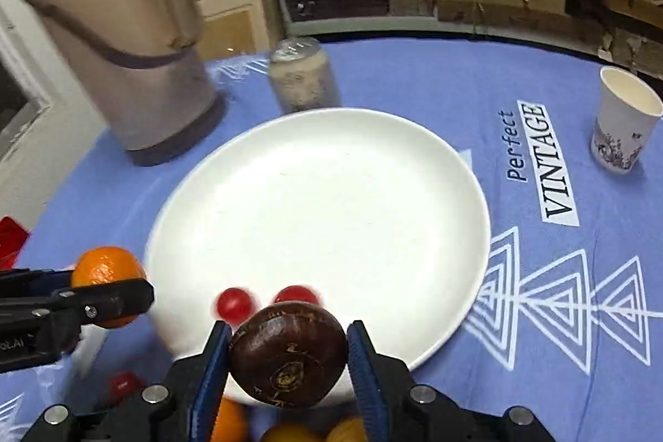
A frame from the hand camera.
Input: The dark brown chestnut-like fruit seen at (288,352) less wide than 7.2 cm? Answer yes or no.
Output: Yes
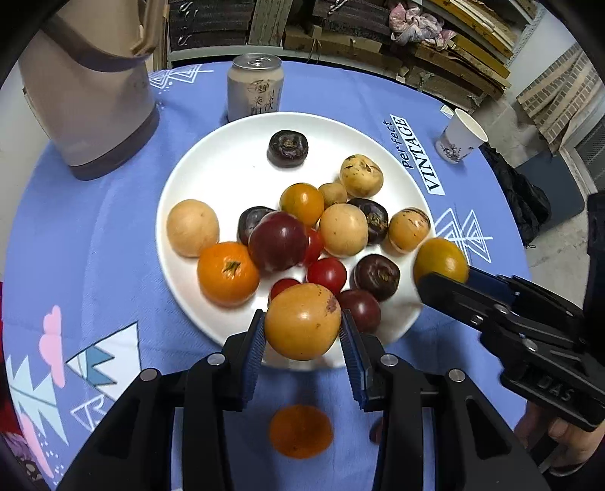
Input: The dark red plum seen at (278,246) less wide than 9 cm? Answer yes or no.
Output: Yes
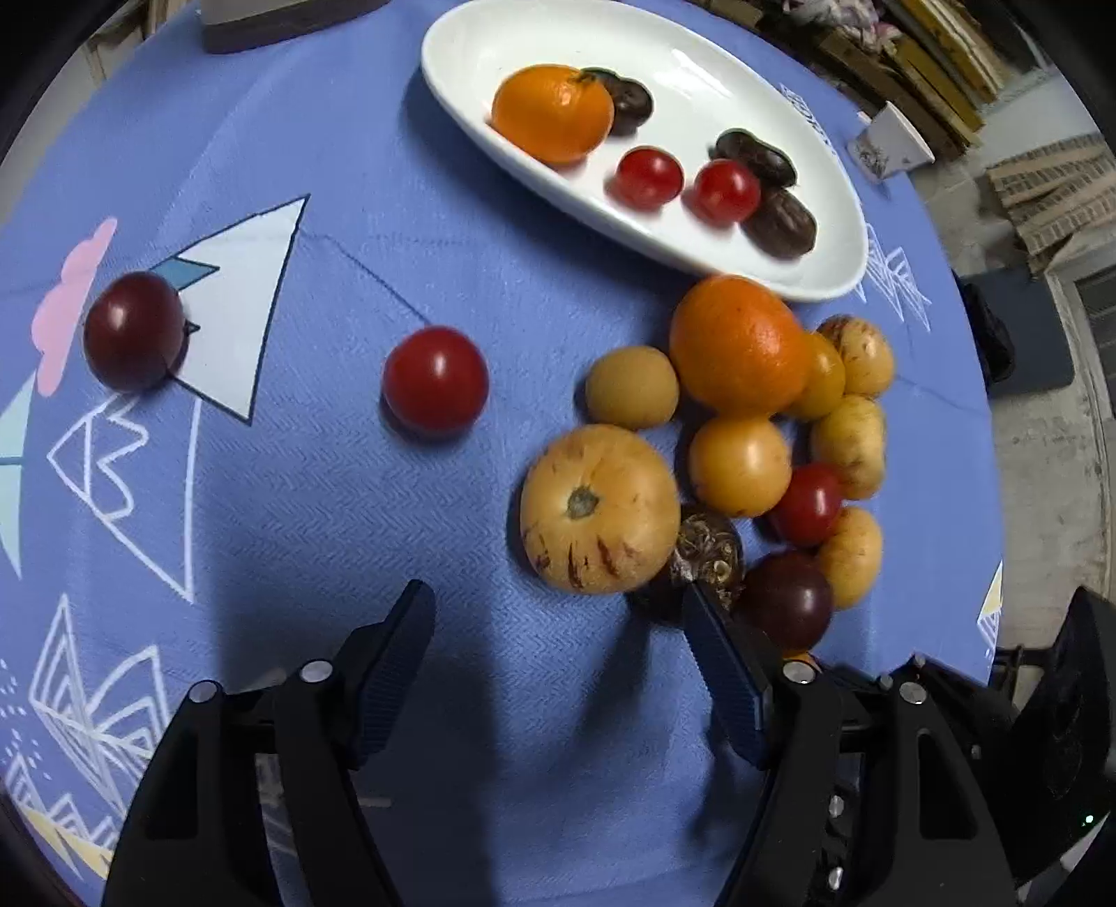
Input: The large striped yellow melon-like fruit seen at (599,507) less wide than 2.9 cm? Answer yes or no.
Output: No
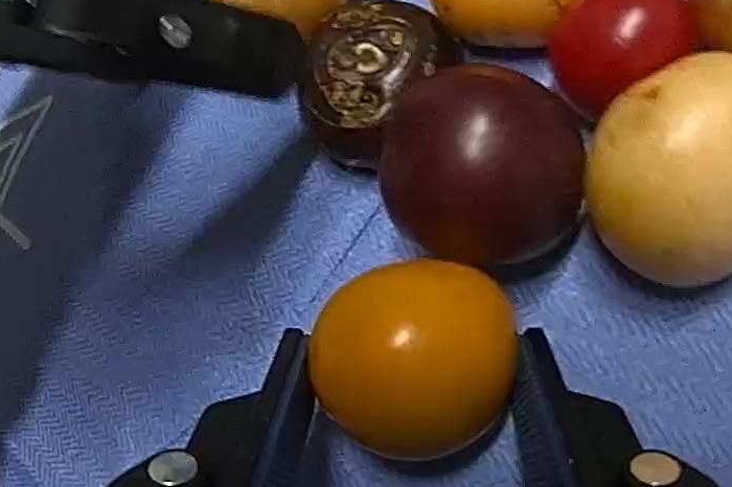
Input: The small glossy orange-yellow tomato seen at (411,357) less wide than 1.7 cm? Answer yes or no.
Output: No
